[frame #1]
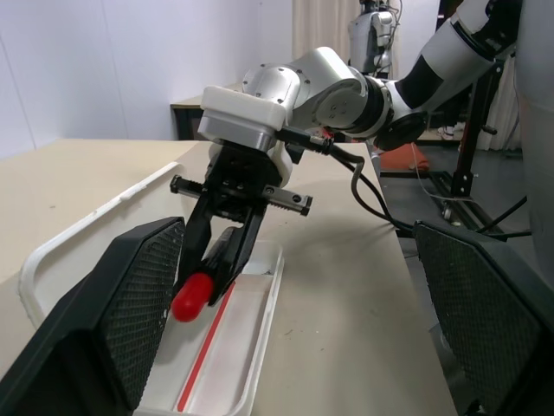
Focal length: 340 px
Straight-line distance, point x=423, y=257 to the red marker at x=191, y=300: 15.0 centimeters.
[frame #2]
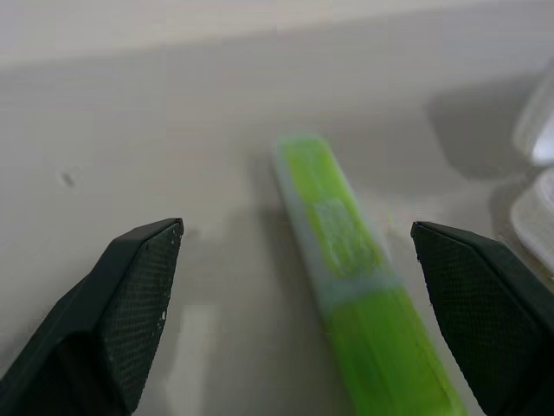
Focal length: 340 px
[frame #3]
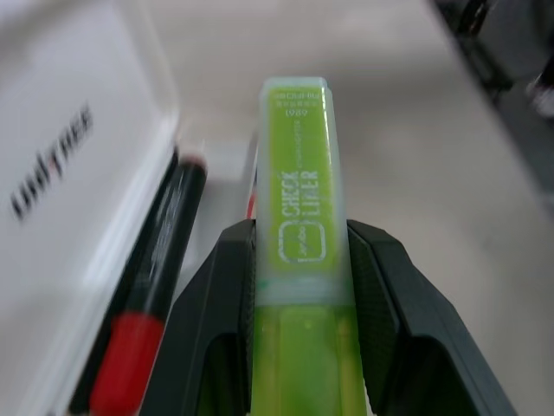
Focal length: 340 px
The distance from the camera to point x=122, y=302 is 13.2 centimeters.
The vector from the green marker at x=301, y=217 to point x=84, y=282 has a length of 9.5 centimeters.
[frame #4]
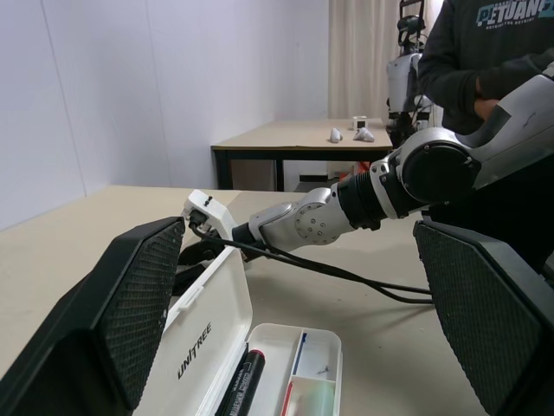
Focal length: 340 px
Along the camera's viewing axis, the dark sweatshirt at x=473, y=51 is 87.7 centimeters out.
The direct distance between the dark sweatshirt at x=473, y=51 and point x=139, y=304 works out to 106.4 centimeters.
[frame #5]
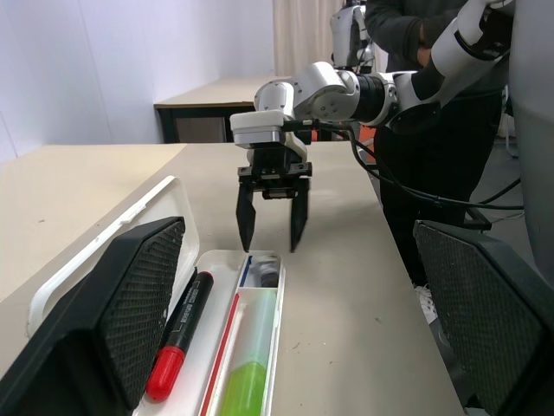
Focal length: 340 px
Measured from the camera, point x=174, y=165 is 69.0 centimeters away.
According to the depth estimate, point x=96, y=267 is 6.8 centimeters from the camera.
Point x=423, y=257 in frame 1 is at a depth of 9.8 centimeters.
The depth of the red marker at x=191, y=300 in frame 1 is 20.8 centimeters.
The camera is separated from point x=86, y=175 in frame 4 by 80.3 centimeters.
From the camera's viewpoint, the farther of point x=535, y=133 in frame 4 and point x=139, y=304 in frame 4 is point x=535, y=133 in frame 4.
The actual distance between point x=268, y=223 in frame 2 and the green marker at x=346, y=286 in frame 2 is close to 4.3 centimeters.
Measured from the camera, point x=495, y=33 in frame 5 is 33.5 centimeters away.
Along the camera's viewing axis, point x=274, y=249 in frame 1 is 35.9 centimeters out.
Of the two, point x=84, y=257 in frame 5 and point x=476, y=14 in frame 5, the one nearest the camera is point x=84, y=257 in frame 5.
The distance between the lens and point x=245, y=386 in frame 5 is 21.9 centimeters.
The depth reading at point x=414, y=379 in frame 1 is 23.0 centimeters.
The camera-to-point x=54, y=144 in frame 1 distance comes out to 82.2 centimeters.
